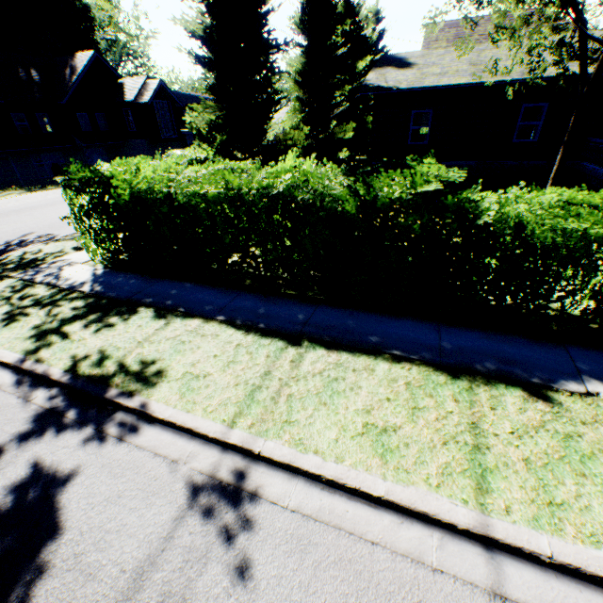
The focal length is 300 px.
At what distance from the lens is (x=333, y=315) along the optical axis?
5.65 metres

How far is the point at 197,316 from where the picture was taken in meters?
5.83

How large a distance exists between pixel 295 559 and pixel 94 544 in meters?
1.84

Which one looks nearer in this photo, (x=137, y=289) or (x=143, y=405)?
(x=143, y=405)

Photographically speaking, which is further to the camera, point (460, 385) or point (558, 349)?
point (558, 349)

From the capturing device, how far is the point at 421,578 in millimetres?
2455

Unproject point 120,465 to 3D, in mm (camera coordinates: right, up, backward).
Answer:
(-2041, -1850, -3393)

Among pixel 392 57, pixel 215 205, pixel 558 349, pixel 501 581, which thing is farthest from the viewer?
pixel 392 57

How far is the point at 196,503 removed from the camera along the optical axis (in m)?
3.02

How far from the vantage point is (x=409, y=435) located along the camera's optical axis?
3.43 metres

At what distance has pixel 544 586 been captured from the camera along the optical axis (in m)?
2.38

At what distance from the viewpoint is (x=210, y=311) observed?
596cm

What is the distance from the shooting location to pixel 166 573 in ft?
8.36

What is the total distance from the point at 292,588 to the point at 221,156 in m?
11.3

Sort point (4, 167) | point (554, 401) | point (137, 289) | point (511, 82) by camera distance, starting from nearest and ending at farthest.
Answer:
point (554, 401) < point (137, 289) < point (511, 82) < point (4, 167)

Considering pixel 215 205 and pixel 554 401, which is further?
pixel 215 205

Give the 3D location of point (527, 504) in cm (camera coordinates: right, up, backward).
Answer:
(208, -187, -278)

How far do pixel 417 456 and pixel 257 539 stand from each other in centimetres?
178

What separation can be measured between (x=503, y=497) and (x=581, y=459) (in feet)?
3.44

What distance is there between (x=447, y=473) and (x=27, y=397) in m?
5.59

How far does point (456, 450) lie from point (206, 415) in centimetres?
292

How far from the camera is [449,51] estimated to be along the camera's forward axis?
17453 millimetres

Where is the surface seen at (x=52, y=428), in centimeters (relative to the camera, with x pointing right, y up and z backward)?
(-320, -163, -387)
